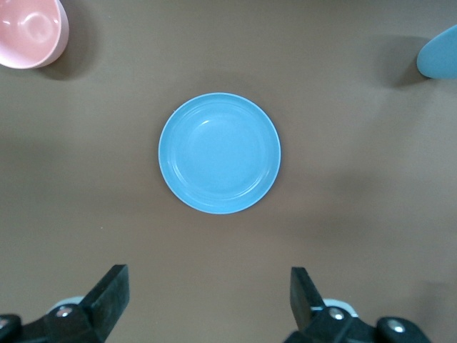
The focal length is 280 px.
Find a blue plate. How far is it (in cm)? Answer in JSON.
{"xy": [219, 148], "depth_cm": 46.9}
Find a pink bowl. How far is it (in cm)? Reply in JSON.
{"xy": [33, 25], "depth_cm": 43.4}
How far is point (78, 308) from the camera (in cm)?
11.1
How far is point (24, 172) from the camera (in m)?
0.492
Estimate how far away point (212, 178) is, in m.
0.479
